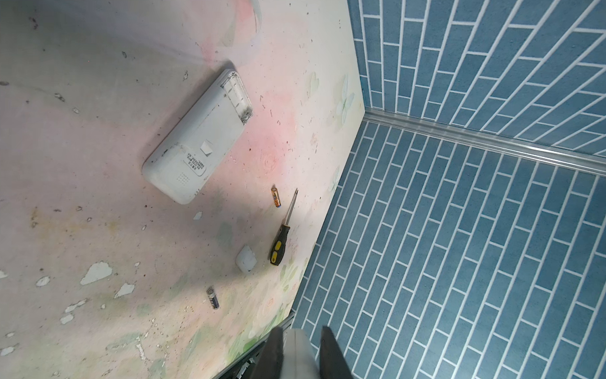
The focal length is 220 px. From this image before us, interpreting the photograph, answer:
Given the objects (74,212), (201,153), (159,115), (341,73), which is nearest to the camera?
(74,212)

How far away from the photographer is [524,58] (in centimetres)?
42.9

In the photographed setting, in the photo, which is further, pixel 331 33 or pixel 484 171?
pixel 484 171

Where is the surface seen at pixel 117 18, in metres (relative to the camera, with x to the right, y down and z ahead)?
(-0.123, -0.106, 0.155)

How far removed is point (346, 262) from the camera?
76.9cm

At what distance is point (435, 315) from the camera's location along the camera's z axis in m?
0.648

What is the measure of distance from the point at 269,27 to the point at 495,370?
0.902 meters

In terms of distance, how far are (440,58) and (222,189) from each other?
523 mm

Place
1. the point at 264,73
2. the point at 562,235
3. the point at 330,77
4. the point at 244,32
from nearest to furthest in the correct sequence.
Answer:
the point at 244,32
the point at 264,73
the point at 330,77
the point at 562,235

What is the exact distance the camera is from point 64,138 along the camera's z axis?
145 mm

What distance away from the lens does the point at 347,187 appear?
2.694 ft

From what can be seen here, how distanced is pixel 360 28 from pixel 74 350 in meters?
0.656

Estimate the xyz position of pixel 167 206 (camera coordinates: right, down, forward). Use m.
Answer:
(-0.137, 0.016, 0.223)

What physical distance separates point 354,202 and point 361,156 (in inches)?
6.25

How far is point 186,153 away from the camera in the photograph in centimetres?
20.7

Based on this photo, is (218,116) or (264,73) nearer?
(218,116)

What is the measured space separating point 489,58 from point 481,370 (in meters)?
0.726

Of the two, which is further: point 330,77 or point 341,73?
point 341,73

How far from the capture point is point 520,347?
57.1cm

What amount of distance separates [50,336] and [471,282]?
84.7 cm

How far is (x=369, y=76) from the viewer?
2.155 ft

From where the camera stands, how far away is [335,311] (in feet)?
2.458

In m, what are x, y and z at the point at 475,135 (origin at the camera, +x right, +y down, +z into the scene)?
(0.515, -0.149, 0.689)
